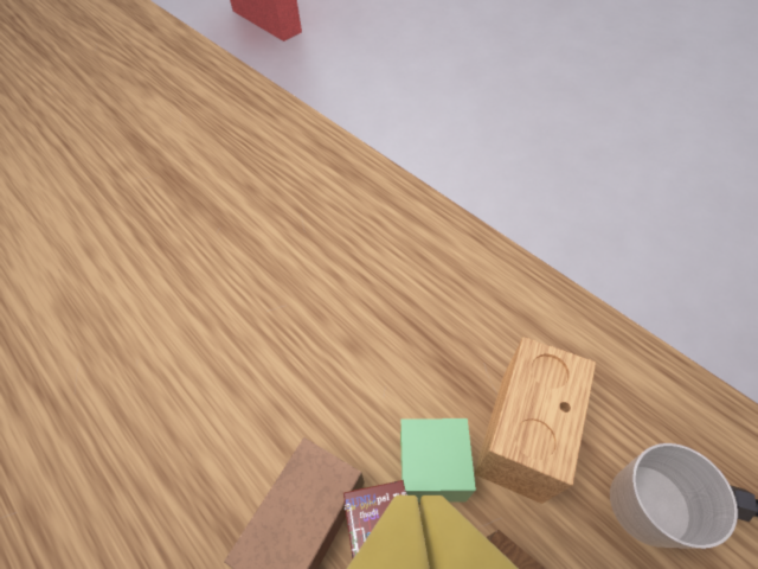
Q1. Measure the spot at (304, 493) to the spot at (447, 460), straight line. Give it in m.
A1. 0.096

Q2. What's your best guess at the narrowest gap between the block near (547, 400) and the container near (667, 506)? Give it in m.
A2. 0.039

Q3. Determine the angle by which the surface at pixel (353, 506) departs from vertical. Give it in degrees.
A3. 89

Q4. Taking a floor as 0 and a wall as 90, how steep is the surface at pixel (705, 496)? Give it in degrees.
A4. 85

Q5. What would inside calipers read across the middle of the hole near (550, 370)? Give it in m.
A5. 0.025

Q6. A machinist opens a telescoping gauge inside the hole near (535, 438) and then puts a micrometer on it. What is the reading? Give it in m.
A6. 0.025

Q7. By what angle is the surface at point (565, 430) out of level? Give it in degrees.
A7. 0

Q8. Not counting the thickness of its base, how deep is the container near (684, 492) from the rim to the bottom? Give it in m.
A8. 0.045

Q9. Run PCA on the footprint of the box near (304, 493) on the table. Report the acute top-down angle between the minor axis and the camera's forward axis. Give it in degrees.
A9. 60

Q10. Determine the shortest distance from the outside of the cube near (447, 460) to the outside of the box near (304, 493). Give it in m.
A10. 0.027

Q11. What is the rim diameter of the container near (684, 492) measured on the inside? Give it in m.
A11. 0.057

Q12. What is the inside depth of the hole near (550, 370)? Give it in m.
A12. 0.004

